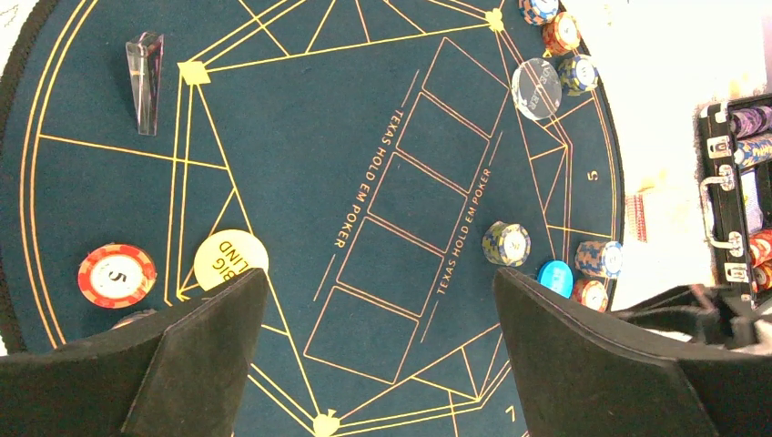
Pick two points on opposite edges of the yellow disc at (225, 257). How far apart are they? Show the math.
True size ≈ 5.0 cm
Edge pixels: (193, 264), (266, 250)
Size in pixels = √((266 − 193)² + (264 − 250)²) = 74 px
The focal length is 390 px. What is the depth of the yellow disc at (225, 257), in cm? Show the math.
Distance from the camera = focal length × true size ÷ size in pixels = 390 × 5.0 ÷ 74 = 26.4 cm
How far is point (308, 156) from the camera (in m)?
0.31
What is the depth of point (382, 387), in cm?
33.7
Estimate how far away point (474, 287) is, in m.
0.38
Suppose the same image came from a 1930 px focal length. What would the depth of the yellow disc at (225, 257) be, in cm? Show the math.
Distance from the camera = focal length × true size ÷ size in pixels = 1930 × 5.0 ÷ 74 = 130.4 cm
